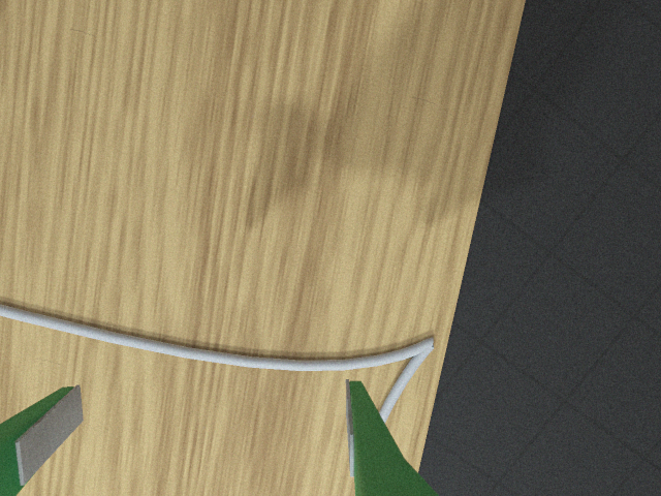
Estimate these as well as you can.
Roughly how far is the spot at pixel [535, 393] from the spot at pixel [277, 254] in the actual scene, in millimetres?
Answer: 158 millimetres
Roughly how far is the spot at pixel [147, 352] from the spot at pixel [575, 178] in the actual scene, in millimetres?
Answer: 237 millimetres
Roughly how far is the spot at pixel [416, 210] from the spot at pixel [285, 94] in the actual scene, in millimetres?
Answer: 86 millimetres
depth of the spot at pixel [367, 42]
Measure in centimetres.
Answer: 25.9 centimetres
